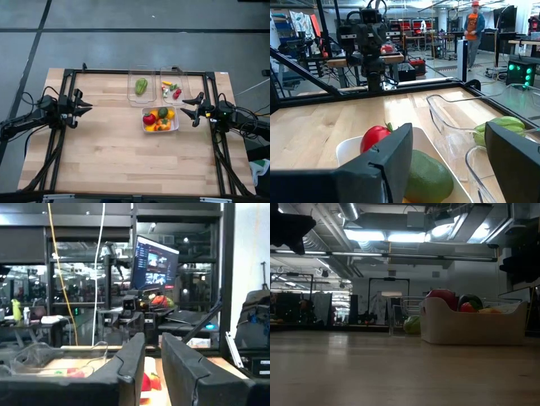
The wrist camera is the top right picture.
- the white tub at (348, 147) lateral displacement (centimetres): left by 14.0
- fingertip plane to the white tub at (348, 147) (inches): 5.9
